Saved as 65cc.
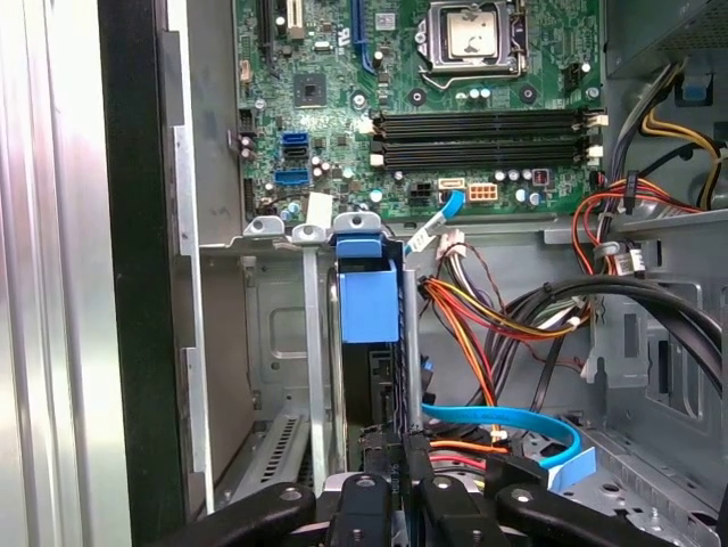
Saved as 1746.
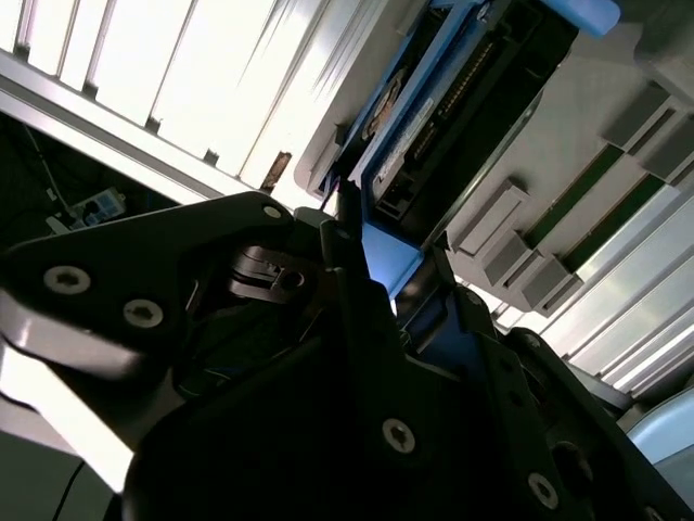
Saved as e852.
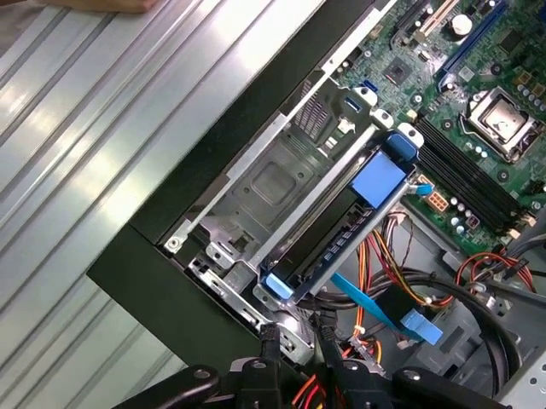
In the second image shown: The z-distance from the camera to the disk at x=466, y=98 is 10.9 centimeters.
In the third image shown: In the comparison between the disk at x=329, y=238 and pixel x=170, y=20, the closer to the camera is the disk at x=329, y=238.
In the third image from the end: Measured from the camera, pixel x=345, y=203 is 31.1 centimeters away.
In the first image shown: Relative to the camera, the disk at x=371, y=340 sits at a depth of 17.1 centimeters.
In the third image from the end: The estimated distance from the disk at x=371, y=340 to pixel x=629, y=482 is 17.4 centimeters.
